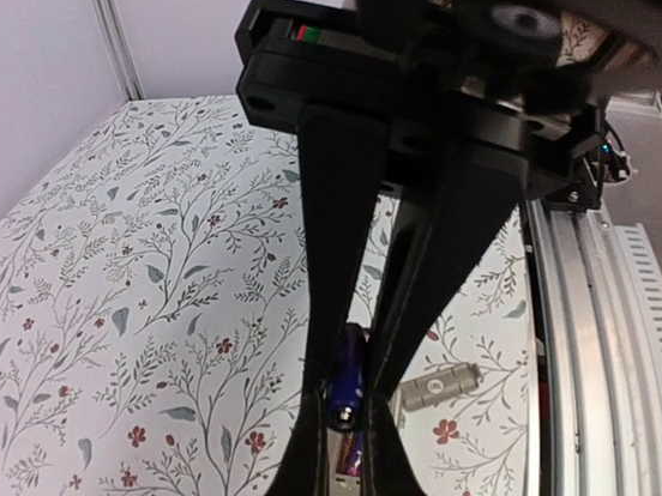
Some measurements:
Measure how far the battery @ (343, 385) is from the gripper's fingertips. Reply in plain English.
It measures 0.8 centimeters.
